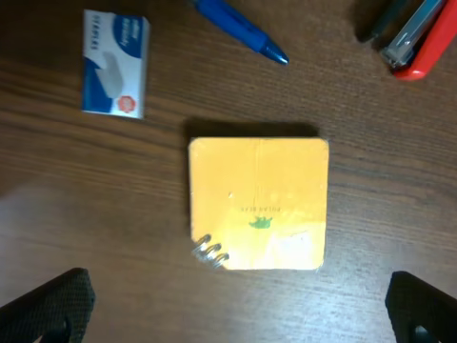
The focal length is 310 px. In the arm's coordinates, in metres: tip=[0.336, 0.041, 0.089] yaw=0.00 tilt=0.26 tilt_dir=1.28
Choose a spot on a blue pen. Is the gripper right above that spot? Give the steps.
Blue pen: at (236, 22)
Spot straight below the gripper: (230, 203)
Offset right in the image ≈ 0.004 m
Offset up in the image ≈ 0.101 m
Image right, in the arm's axes = (cos(yaw), sin(yaw)) = (cos(0.00), sin(0.00)) = (1.000, 0.000)
Image up, in the arm's axes = (-sin(yaw), cos(yaw)) = (0.000, 1.000)
Move = offset right · image right + offset up · image up = 0.004 · (1.000, 0.000) + 0.101 · (0.000, 1.000) = (0.004, 0.101) m
New position = tip + move = (0.336, 0.041) + (0.004, 0.101) = (0.340, 0.142) m
Distance to move = √(0.004² + 0.101²) = 0.101 m
Lined up (within 0.02 m)? 0.101 ≥ 0.02, so no
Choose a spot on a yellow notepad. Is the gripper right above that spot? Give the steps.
Yellow notepad: at (259, 176)
Spot straight below the gripper: (230, 203)
Offset right in the image ≈ 0.017 m
Offset up in the image ≈ 0.016 m
Image right, in the arm's axes = (cos(yaw), sin(yaw)) = (cos(0.00), sin(0.00)) = (1.000, 0.000)
Image up, in the arm's axes = (-sin(yaw), cos(yaw)) = (0.000, 1.000)
Move = offset right · image right + offset up · image up = 0.017 · (1.000, 0.000) + 0.016 · (0.000, 1.000) = (0.017, 0.016) m
New position = tip + move = (0.336, 0.041) + (0.017, 0.016) = (0.353, 0.057) m
Distance to move = √(0.017² + 0.016²) = 0.023 m
Lined up (within 0.02 m)? 0.023 ≥ 0.02, so no
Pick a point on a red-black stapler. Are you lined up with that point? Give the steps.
Red-black stapler: at (411, 53)
Spot straight below the gripper: (230, 203)
Offset right in the image ≈ 0.100 m
Offset up in the image ≈ 0.085 m
Image right, in the arm's axes = (cos(yaw), sin(yaw)) = (cos(0.00), sin(0.00)) = (1.000, 0.000)
Image up, in the arm's axes = (-sin(yaw), cos(yaw)) = (0.000, 1.000)
Move = offset right · image right + offset up · image up = 0.100 · (1.000, 0.000) + 0.085 · (0.000, 1.000) = (0.100, 0.085) m
New position = tip + move = (0.336, 0.041) + (0.100, 0.085) = (0.436, 0.126) m
Distance to move = √(0.100² + 0.085²) = 0.131 m
Lined up (within 0.02 m)? 0.131 ≥ 0.02, so no
